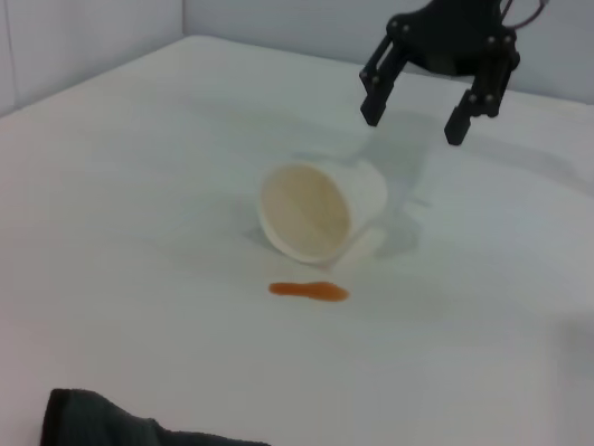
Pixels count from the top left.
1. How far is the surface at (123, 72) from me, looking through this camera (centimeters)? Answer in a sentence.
The range from the camera to the surface at (123, 72) is 79 cm.
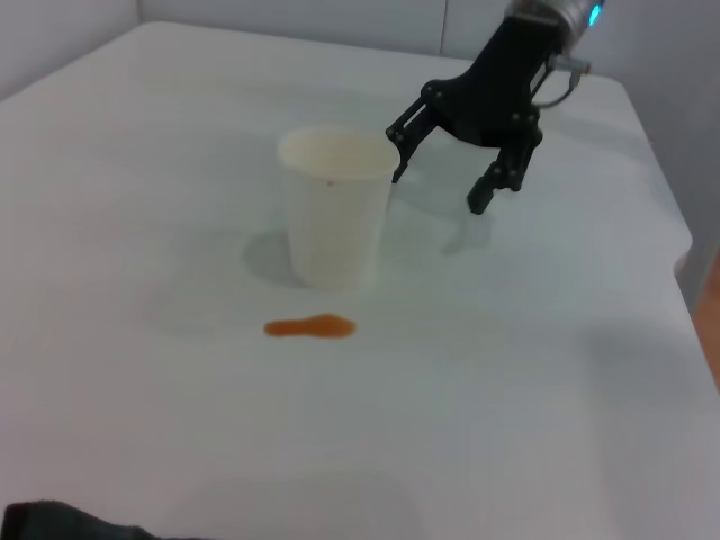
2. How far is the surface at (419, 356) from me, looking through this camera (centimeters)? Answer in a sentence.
The range from the camera to the surface at (419, 356) is 37 cm.
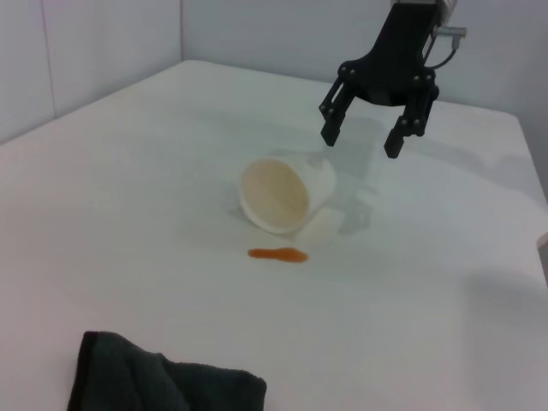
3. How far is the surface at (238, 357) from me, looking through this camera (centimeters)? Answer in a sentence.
The range from the camera to the surface at (238, 357) is 34 cm.
